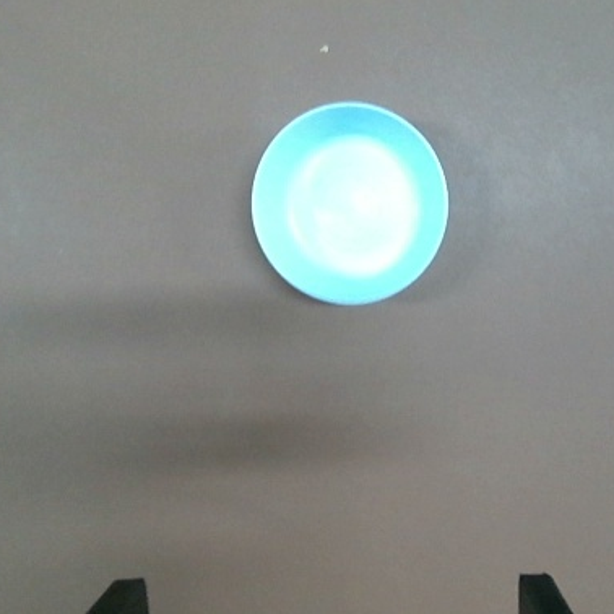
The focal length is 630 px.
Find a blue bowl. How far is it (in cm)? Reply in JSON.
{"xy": [350, 202], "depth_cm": 42.7}
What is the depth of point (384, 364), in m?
0.448
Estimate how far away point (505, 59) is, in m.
0.408
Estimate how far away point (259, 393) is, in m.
0.453
